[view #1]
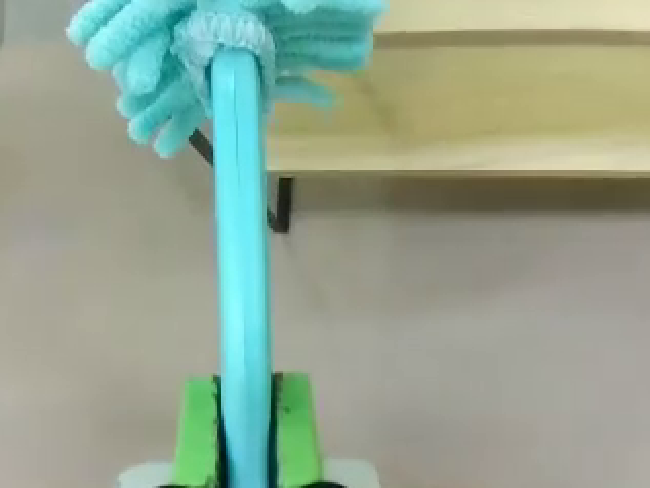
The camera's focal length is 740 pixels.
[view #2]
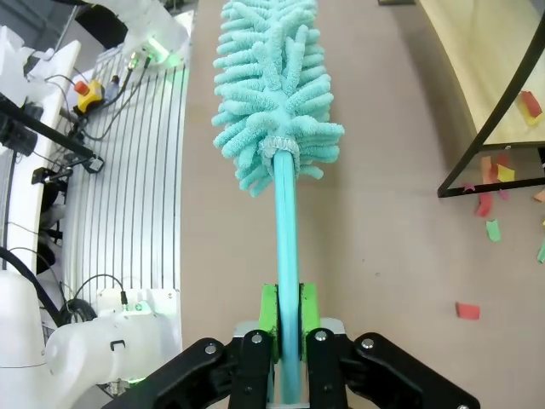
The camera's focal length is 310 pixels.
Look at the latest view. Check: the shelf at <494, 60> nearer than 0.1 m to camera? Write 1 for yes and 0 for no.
0
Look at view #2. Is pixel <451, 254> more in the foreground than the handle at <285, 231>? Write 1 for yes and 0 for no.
0
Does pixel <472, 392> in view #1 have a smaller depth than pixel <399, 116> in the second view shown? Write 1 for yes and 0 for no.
0
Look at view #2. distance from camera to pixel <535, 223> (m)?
0.330 m
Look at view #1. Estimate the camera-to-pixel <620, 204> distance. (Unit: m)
0.597 m
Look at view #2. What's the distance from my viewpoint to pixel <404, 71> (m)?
0.437 m
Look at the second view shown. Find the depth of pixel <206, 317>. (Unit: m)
0.433 m
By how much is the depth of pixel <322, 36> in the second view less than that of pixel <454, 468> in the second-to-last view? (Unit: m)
0.082 m
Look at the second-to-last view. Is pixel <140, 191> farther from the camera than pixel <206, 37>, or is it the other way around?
pixel <140, 191>
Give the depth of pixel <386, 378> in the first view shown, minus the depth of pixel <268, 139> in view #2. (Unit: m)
0.453 m
